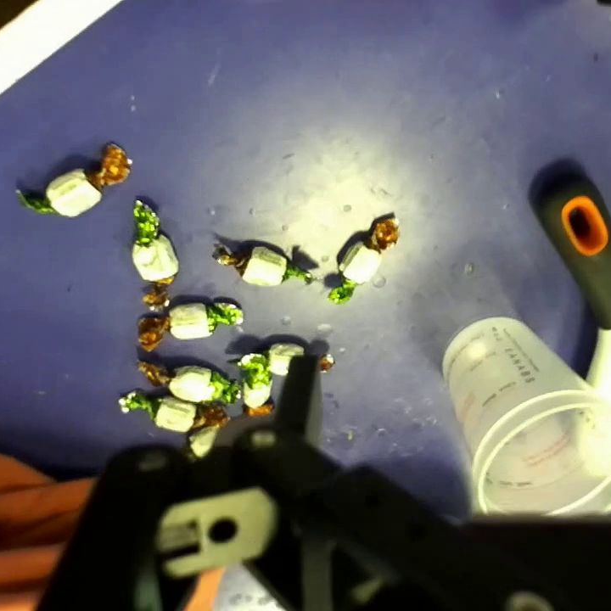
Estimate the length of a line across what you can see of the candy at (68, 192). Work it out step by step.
Actual span ≈ 5.4 cm
Edge pixels: (34, 210), (130, 160)
Apparent span = √((130 - 34)² + (210 - 160)²) = 108 px
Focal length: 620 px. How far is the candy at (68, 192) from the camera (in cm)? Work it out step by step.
Depth = focal length × actual span / apparent span = 620 × 5.4 / 108 = 31.0 cm
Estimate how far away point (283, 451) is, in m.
0.111
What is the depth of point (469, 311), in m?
0.403
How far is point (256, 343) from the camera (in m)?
0.387
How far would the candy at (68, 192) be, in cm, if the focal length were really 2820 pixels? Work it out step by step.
Depth = focal length × actual span / apparent span = 2820 × 5.4 / 108 = 141.0 cm
